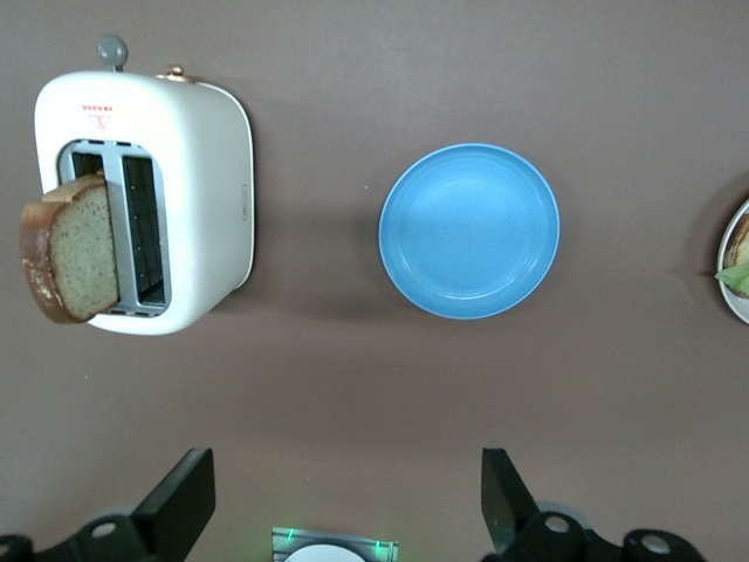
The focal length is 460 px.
<question>If the gripper picked up the crust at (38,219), would it bring it closer to the camera or farther from the camera to place it at the blue plate at (469,221)?
[A] closer
[B] farther</question>
<answer>B</answer>
<question>In the image, is the toaster up or down from the slice?
[A] up
[B] down</question>
<answer>A</answer>
<question>Against the toaster as a reference, what is the depth of the blue plate at (469,221) relative to the camera? Choose farther or closer.
[A] farther
[B] closer</question>
<answer>A</answer>
<question>OK, so which way does the slice need to be slid to line up with the gripper, left or right in this view?
[A] right
[B] left</question>
<answer>A</answer>
<question>Would moving right or moving left take the gripper toward the toaster?
[A] left
[B] right</question>
<answer>A</answer>
